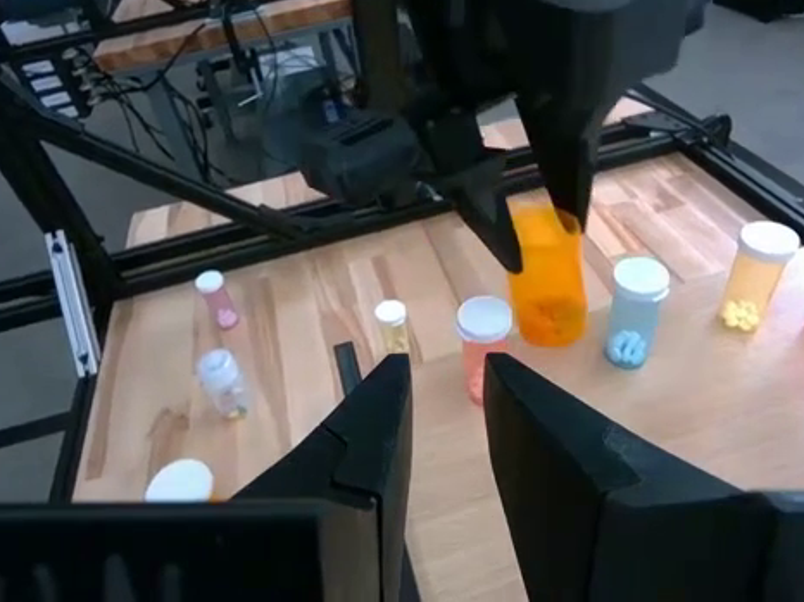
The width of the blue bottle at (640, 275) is 1 inch.
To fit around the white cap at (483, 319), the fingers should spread 1 inch.
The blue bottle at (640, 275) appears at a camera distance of 11 inches.
